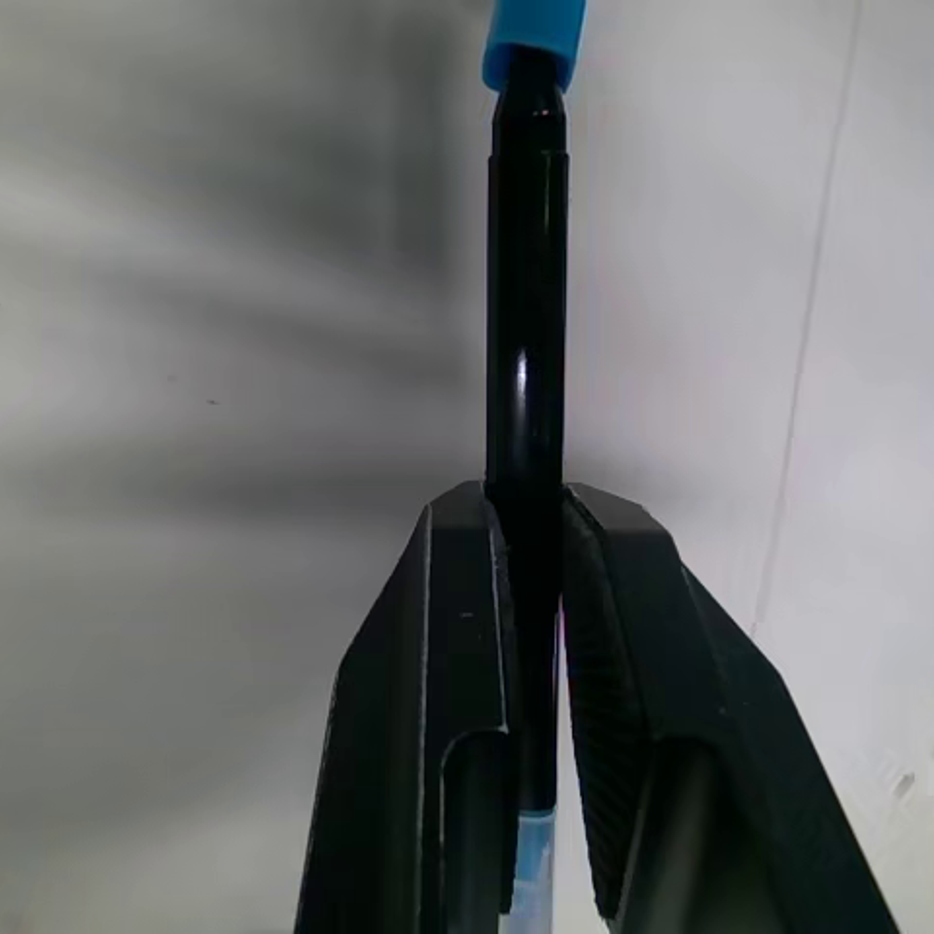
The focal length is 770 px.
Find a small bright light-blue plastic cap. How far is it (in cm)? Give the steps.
Position in the image: (547, 28)
Edge pixels: (487, 45), (576, 45)
Span in the image = 576 - 487 = 89 px
Real span ≈ 1.1 cm
Depth = focal length × real span / span in the image = 770 × 1.1 / 89 = 9.5 cm
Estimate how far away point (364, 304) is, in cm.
13.4
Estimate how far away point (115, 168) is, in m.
0.108
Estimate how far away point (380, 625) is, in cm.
7.0
